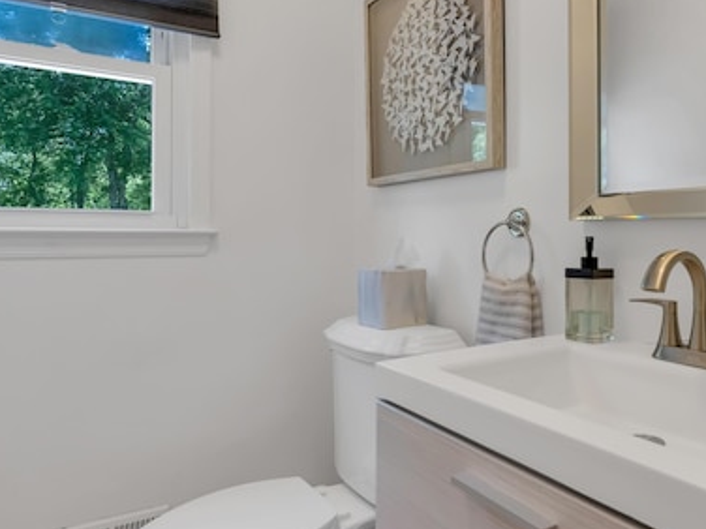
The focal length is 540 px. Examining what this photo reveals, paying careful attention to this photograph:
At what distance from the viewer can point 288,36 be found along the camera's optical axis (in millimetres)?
1785

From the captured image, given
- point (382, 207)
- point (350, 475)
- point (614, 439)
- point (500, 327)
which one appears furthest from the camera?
point (382, 207)

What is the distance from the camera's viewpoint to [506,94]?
1.23 m

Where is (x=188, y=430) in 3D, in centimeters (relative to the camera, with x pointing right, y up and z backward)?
(-47, -48, -171)

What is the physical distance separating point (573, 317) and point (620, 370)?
0.15 m

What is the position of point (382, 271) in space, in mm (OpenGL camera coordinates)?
(82, -16, -1402)

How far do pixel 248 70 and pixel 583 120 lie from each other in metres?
1.10

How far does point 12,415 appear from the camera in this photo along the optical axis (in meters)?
1.53

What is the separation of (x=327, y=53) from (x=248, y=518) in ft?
4.63

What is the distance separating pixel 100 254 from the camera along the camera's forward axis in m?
1.59

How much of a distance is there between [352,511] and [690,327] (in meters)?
0.90

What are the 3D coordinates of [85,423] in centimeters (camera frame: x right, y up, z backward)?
(-70, -42, -160)

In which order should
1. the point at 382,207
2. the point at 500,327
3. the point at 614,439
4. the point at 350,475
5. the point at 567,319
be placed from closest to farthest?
1. the point at 614,439
2. the point at 567,319
3. the point at 500,327
4. the point at 350,475
5. the point at 382,207

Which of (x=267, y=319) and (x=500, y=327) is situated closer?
(x=500, y=327)

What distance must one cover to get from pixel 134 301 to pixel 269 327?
40 centimetres

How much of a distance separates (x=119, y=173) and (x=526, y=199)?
117 cm

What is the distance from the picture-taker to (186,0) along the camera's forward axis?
5.27 feet

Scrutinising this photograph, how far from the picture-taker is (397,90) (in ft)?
5.25

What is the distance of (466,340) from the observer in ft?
4.65

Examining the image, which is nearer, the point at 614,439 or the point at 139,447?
the point at 614,439

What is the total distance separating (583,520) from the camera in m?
0.52

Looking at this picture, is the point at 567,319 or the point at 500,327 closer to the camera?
the point at 567,319

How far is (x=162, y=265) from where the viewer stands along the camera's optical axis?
1.66m
